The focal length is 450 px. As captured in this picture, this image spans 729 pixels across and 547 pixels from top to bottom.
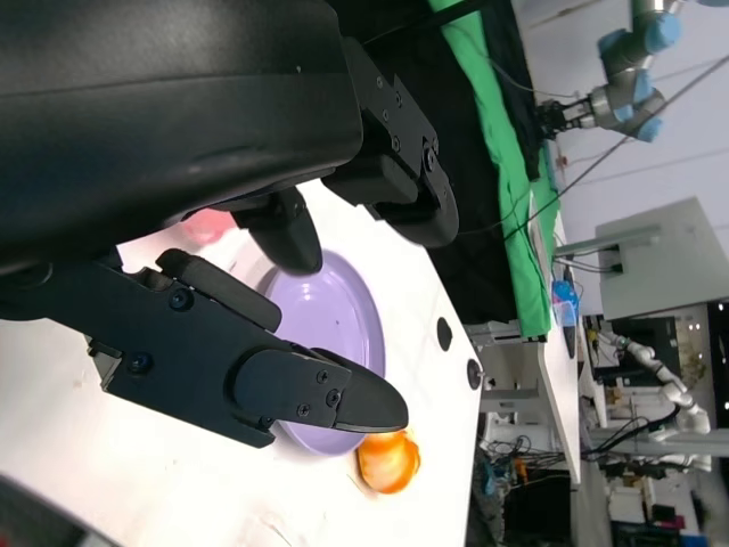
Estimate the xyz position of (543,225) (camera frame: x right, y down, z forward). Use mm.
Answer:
(489, -137, 1271)

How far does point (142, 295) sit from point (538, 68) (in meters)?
2.151

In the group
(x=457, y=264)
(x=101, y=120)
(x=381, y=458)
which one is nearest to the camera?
(x=101, y=120)

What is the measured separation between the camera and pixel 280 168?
7.9 centimetres

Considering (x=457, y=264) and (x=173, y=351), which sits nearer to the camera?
(x=173, y=351)

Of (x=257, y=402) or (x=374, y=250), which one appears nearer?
(x=257, y=402)

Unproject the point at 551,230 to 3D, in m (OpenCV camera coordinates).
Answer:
(0.559, -0.132, 1.391)

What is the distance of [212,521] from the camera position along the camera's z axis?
1.033 feet

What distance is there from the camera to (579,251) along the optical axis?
1554mm

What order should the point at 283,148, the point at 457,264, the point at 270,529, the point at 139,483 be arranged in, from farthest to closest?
the point at 457,264
the point at 270,529
the point at 139,483
the point at 283,148

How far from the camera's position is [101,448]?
259 millimetres

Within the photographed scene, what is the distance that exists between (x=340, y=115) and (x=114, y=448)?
267 millimetres

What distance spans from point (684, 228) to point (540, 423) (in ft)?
5.520

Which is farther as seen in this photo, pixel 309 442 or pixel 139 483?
pixel 309 442

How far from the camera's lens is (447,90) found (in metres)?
0.860

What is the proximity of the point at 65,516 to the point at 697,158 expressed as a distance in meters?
2.309

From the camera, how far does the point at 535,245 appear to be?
3.601ft

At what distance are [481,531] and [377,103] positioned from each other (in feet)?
5.287

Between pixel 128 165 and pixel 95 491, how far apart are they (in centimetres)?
26.6

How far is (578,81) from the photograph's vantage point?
186.9 cm

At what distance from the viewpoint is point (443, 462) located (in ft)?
2.211

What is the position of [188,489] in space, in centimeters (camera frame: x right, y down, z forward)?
(-12.3, 14.6, 30.3)

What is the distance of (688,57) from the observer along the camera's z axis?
1704 mm
